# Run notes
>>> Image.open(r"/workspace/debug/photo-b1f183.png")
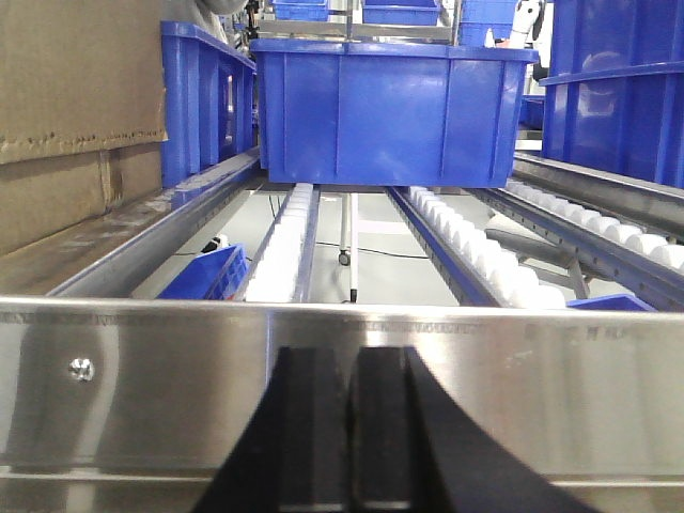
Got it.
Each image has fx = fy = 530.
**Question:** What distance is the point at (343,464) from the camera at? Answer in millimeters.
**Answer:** 77 millimetres

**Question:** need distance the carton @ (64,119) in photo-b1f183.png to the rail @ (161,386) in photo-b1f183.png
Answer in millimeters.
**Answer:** 231 millimetres

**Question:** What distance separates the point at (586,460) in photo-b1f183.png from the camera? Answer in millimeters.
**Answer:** 214 millimetres

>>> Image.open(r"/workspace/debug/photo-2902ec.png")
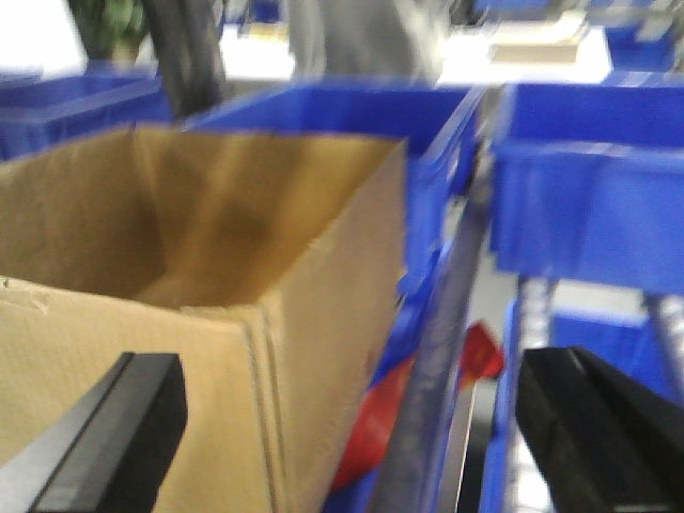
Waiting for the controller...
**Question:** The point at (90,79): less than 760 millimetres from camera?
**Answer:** no

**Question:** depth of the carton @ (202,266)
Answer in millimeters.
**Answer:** 647 millimetres

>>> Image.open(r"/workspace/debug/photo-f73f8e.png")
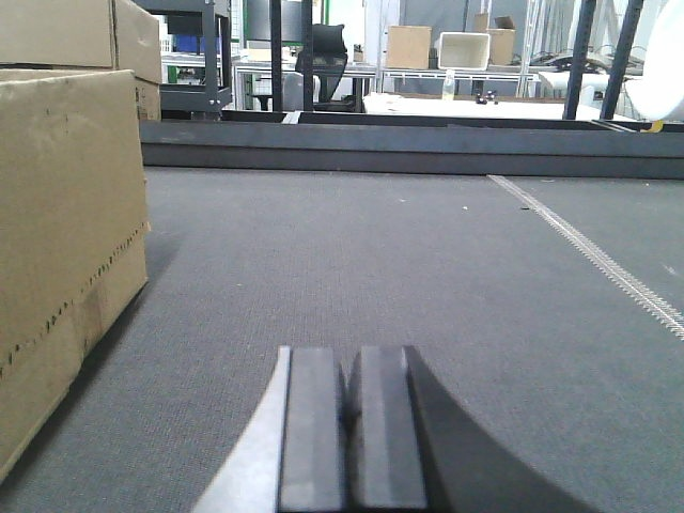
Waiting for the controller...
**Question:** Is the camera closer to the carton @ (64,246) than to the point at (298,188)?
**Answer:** yes

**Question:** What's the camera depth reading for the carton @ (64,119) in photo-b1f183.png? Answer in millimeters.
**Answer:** 353 millimetres

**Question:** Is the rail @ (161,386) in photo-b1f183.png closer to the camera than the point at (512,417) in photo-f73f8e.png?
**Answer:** yes

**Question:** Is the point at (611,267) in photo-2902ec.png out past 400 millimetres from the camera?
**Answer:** yes

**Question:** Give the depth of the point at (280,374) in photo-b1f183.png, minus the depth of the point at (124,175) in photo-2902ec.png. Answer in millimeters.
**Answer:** -483 millimetres

